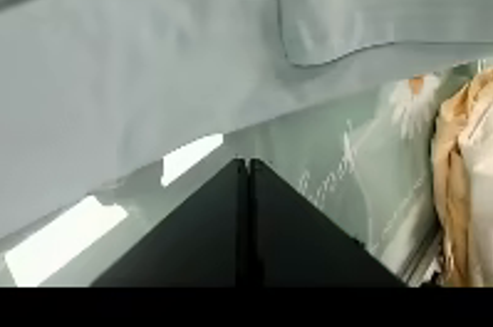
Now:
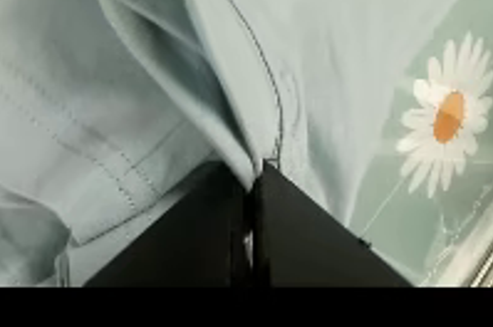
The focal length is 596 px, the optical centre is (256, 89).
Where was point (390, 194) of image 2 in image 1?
out of view
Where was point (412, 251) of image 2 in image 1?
out of view
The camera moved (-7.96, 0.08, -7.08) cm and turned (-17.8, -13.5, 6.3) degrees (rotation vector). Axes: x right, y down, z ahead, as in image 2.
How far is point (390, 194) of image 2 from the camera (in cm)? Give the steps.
Same point in image 1: out of view, so can't triangulate
Depth by eye: about 39.9 cm
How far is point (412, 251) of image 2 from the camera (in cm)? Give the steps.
Same point in image 1: out of view, so can't triangulate
Depth by eye: about 44.2 cm
